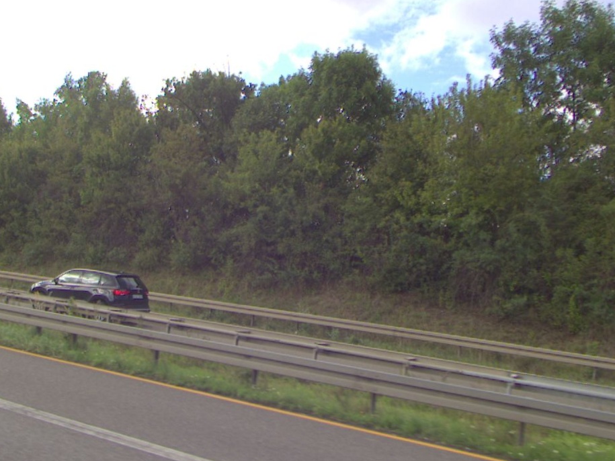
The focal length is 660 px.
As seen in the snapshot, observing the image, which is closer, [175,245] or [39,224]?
[175,245]

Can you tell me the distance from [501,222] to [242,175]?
11.4 m

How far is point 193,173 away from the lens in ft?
104

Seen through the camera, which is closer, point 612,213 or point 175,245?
point 612,213

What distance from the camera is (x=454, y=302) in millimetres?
25725

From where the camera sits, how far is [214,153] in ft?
130

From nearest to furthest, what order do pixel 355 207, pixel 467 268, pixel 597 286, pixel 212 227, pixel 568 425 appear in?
pixel 568 425, pixel 597 286, pixel 467 268, pixel 355 207, pixel 212 227

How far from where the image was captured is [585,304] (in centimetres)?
2377

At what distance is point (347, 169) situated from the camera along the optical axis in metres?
31.7

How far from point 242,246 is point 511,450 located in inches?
911

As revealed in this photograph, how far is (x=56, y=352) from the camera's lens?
11.7 meters

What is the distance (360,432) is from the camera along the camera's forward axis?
336 inches

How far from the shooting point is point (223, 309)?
26.9 metres

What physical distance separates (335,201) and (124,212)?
11.3 m

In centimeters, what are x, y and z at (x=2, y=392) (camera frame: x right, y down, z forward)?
(-362, 184, 740)

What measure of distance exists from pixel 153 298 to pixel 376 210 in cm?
1205

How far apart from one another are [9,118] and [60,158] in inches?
444

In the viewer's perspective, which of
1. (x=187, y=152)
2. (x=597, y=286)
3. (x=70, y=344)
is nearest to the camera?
(x=70, y=344)

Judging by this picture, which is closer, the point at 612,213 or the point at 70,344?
the point at 70,344

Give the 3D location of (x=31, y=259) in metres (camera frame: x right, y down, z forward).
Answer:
(-14.80, 1.43, 34.09)

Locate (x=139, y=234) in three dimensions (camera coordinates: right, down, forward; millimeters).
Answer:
(-8717, 185, 33632)

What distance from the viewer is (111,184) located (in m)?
34.2

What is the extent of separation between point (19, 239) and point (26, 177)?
3774 millimetres
